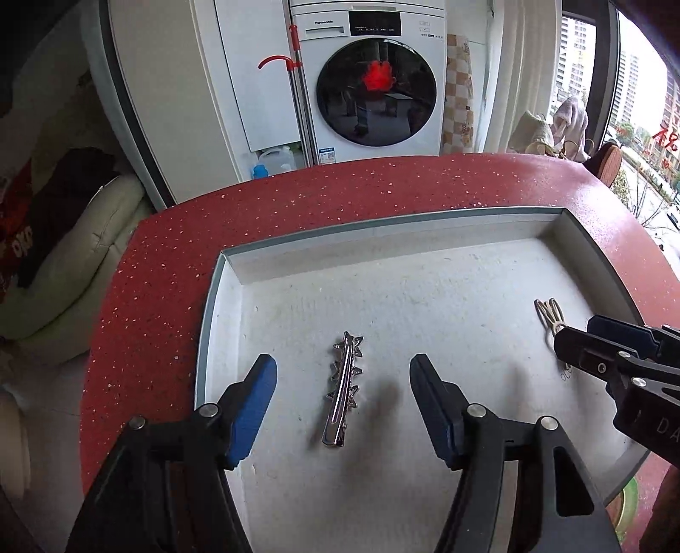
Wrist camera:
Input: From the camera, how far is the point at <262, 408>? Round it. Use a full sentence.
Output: From where the picture was taken, the point at <262, 408> is about 4 in away.
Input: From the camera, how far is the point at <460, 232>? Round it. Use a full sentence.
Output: From where the picture was taken, the point at <460, 232> is about 7 in away.
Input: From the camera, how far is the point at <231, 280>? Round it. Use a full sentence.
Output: From where the picture was taken, the point at <231, 280> is about 7 in away.
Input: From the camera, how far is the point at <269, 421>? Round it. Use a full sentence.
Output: From where the picture was taken, the point at <269, 421> is about 5 in away.
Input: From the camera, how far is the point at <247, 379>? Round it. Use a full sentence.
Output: From where the picture was taken, the point at <247, 379> is about 4 in away.
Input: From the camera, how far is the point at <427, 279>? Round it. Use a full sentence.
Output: From where the picture was taken, the point at <427, 279> is about 7 in away.
